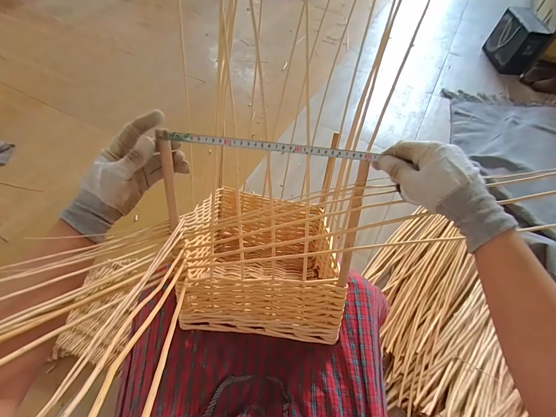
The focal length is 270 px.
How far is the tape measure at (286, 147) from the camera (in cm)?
38.9
